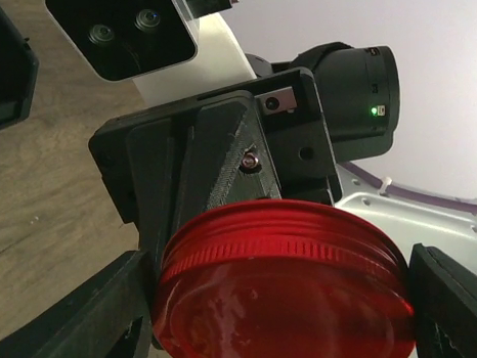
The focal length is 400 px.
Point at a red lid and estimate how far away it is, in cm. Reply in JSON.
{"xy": [273, 283], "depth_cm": 7.5}
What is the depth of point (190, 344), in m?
0.085
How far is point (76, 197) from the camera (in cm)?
45.7
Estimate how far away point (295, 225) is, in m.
0.078
